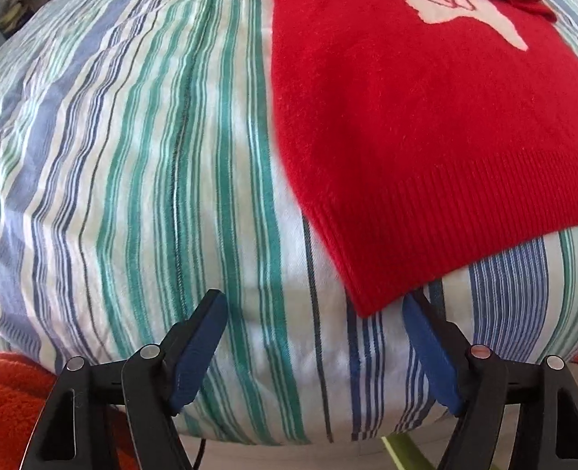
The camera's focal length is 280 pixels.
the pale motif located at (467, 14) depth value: 15.2 centimeters
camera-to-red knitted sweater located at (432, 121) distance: 12.1 centimeters
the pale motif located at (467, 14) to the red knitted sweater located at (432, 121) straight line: 16.0 centimeters
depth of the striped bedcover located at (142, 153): 14.2 centimeters
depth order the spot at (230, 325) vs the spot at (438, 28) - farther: the spot at (438, 28)
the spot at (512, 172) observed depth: 11.0 centimeters
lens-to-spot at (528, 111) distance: 11.4 centimeters
